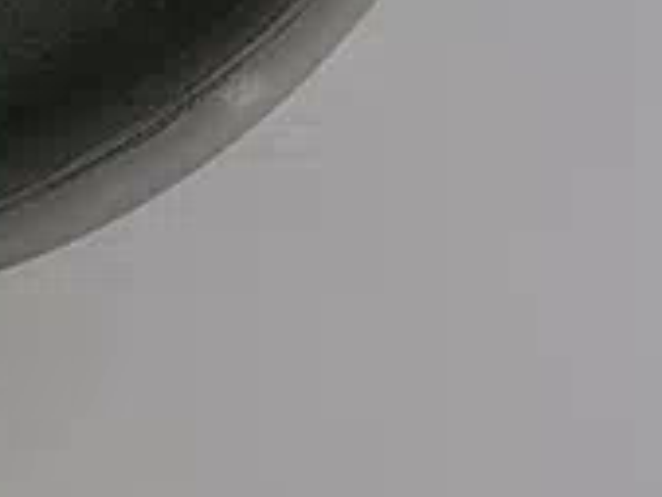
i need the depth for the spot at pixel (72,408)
Depth: 37.5 centimetres.
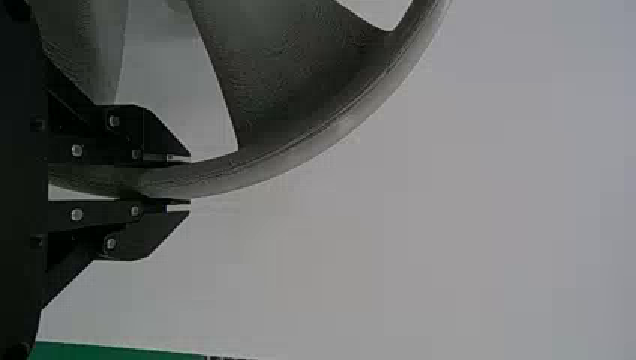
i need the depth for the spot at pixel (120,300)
Depth: 26.9 centimetres.
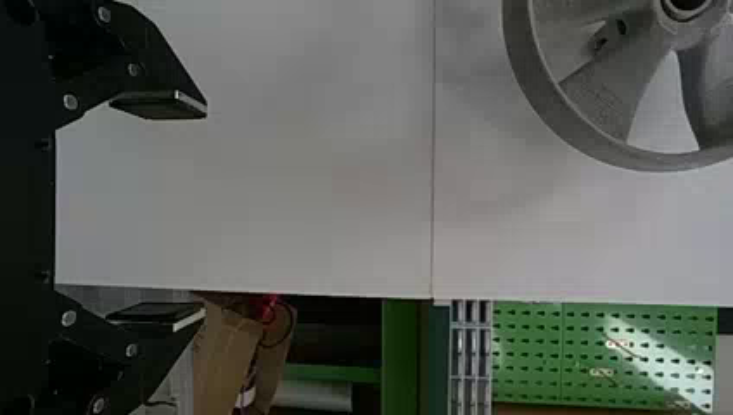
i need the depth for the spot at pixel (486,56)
Depth: 43.3 centimetres.
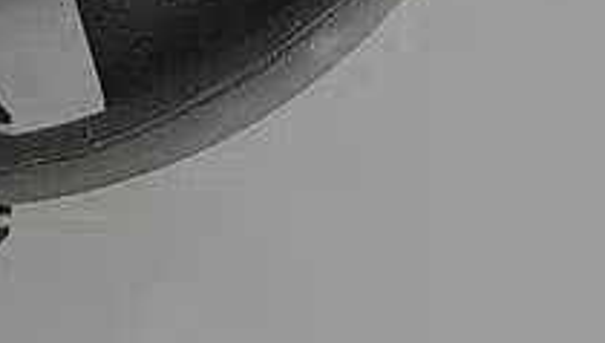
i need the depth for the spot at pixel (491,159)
Depth: 37.2 centimetres.
